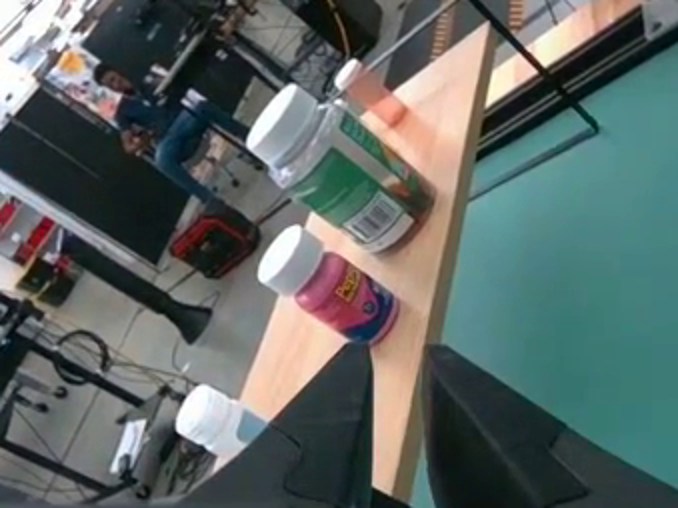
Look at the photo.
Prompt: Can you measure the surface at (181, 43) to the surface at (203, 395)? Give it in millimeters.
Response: 3867mm

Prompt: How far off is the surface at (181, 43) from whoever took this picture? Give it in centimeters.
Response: 390.8cm

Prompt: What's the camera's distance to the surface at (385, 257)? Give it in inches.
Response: 17.0in

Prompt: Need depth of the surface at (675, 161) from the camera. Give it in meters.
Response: 0.482m

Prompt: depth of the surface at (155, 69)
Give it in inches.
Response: 150.9in

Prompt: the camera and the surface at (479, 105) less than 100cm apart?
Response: yes

